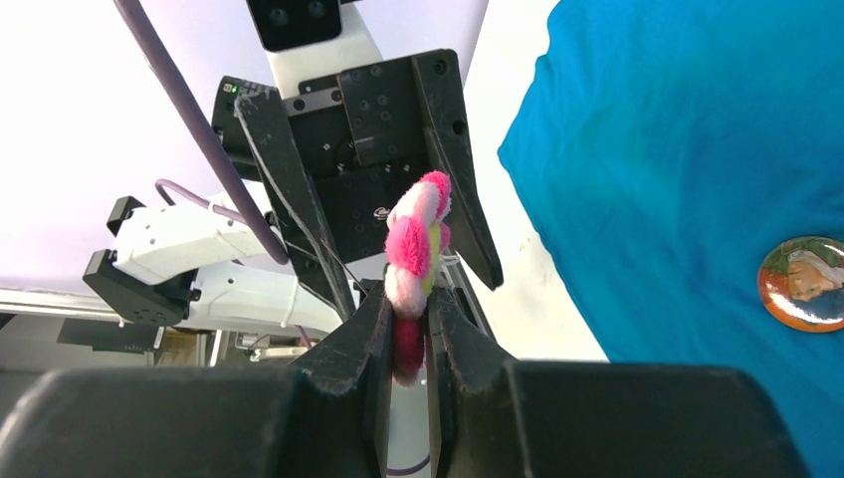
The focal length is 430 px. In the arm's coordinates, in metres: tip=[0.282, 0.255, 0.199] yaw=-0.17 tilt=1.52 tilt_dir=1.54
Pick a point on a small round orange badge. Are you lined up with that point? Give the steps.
Small round orange badge: pixel (801, 273)
Going straight down, the gripper lands at: (793, 341)
Error right in the image ~ 0.018 m
Error up in the image ~ 0.025 m
Image right, in the arm's axes = (cos(yaw), sin(yaw)) = (cos(-0.17), sin(-0.17)) = (0.986, -0.169)
Image up, in the arm's axes = (-sin(yaw), cos(yaw)) = (0.169, 0.986)
Move = error right * image right + error up * image up = 0.018 * (0.986, -0.169) + 0.025 * (0.169, 0.986) = (0.022, 0.022) m
New position = tip + move = (0.282, 0.255) + (0.022, 0.022) = (0.304, 0.277) m
Distance to move = sqrt(0.022**2 + 0.022**2) = 0.031 m
Lined up (within 0.02 m)? 0.031 >= 0.02, so no
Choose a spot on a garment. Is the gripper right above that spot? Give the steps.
Garment: pixel (672, 149)
Going straight down, the gripper lands at: (793, 341)
Error right in the image ~ -0.018 m
Error up in the image ~ 0.136 m
Image right, in the arm's axes = (cos(yaw), sin(yaw)) = (cos(-0.17), sin(-0.17)) = (0.986, -0.169)
Image up, in the arm's axes = (-sin(yaw), cos(yaw)) = (0.169, 0.986)
Move = error right * image right + error up * image up = -0.018 * (0.986, -0.169) + 0.136 * (0.169, 0.986) = (0.005, 0.137) m
New position = tip + move = (0.282, 0.255) + (0.005, 0.137) = (0.287, 0.392) m
Distance to move = sqrt(0.005**2 + 0.137**2) = 0.137 m
Lined up (within 0.02 m)? 0.137 >= 0.02, so no
